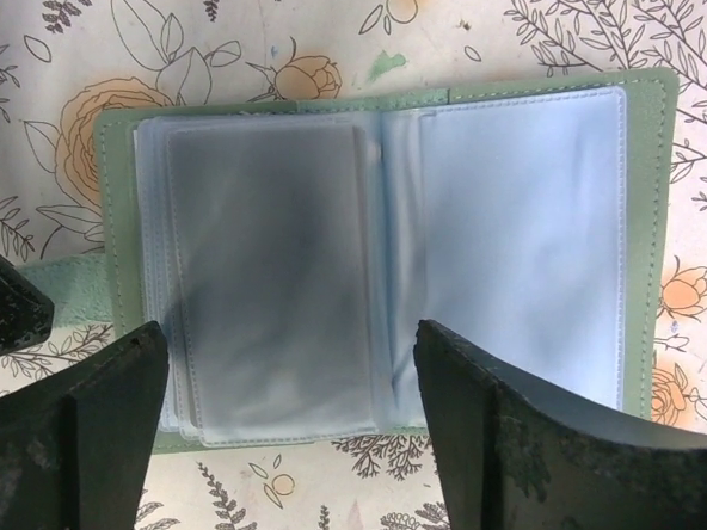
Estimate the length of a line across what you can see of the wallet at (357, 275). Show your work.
Real span ≈ 10.1 cm
Endpoints: (344, 100), (369, 433)
Apparent span = √((369 − 344)² + (433 − 100)²) = 334 px
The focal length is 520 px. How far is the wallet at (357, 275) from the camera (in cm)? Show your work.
Depth = focal length × real span ÷ apparent span = 520 × 10.1 ÷ 334 = 15.7 cm
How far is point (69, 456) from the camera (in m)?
0.086
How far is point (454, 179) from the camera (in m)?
0.148
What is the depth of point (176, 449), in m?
0.164
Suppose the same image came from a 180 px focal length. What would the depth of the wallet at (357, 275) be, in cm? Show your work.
Depth = focal length × real span ÷ apparent span = 180 × 10.1 ÷ 334 = 5.4 cm
